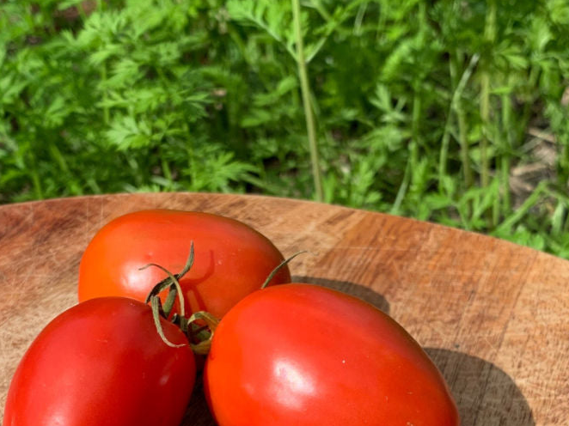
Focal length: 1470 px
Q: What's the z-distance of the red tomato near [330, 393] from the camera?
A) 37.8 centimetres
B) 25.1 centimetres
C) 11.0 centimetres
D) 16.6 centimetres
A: A) 37.8 centimetres
